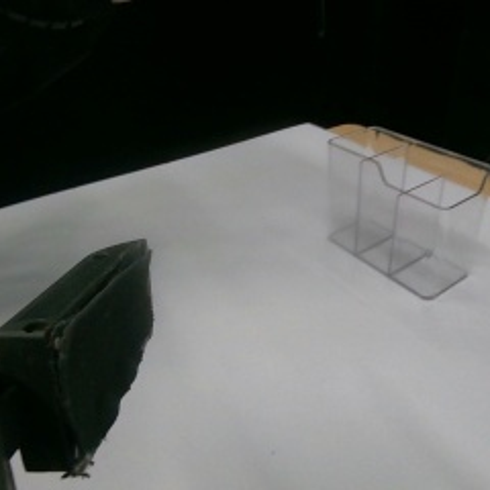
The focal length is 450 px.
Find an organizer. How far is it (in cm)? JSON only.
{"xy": [407, 197], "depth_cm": 33.6}
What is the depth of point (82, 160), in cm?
115.4
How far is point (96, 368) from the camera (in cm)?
7.1
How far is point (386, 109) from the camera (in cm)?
156.9
